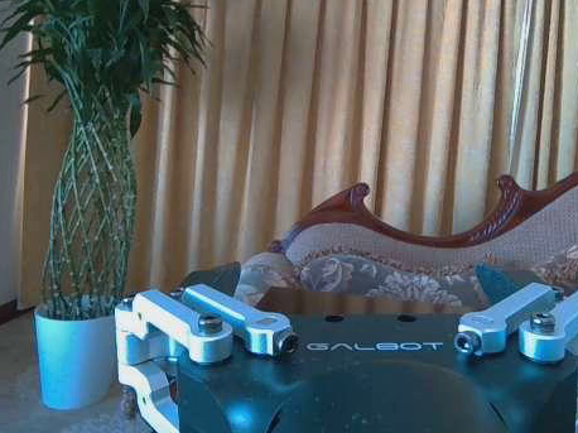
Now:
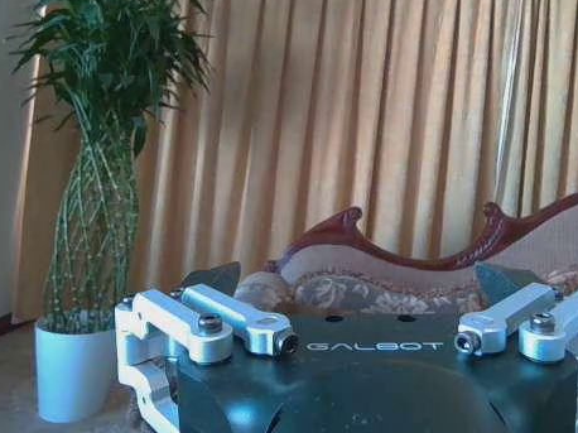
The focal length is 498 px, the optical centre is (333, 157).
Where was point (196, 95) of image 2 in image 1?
[194, 71]
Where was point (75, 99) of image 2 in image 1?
[65, 76]
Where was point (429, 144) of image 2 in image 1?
[439, 116]
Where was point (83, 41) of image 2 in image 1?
[70, 14]
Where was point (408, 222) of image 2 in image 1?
[418, 198]
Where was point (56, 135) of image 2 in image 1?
[51, 115]
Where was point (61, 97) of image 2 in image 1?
[52, 76]
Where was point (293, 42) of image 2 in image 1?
[294, 12]
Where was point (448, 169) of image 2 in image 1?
[459, 142]
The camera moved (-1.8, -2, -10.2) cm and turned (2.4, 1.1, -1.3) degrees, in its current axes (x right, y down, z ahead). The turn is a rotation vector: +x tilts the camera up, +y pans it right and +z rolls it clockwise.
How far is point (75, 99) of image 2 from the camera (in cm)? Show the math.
Same point in image 1: (65, 76)
Lens distortion: small
Without the rotation = (65, 76) rotated by (-2.4, -1.1, 1.3) degrees = (56, 90)
Shift in x = 56 − 75 = -19 px
Pixels from centre = 56 − 333 = -277 px
Depth = (focal length × move right − pixels from centre × move ahead) ÷ shift = (498 × (-1.8) − (-277) × (-10.2)) ÷ (-19) = (-896.4 − 2825.4) ÷ (-19) = -3721.8 ÷ (-19) = 195.9 cm
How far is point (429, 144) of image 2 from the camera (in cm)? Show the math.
Same point in image 1: (439, 116)
Lens distortion: small
Without the rotation = (439, 116) rotated by (-2.4, -1.1, 1.3) degrees = (429, 139)
Shift in y = 139 − 144 = -5 px, too small to triangulate
Depth by eye ≈ 257.3 cm
